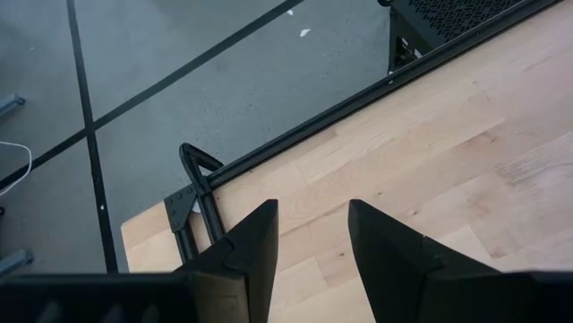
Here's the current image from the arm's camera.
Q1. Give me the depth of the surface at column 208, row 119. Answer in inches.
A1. 64.0 in, roughly.

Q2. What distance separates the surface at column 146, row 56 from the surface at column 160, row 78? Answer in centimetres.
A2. The distance is about 24.4 cm.

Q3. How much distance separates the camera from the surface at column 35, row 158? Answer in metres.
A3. The depth is 2.005 m.

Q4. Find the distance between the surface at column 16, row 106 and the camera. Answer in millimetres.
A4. I'd say 2238 mm.

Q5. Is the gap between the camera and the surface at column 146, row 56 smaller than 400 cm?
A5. yes

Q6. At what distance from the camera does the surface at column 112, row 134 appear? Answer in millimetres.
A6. 1832 mm from the camera.

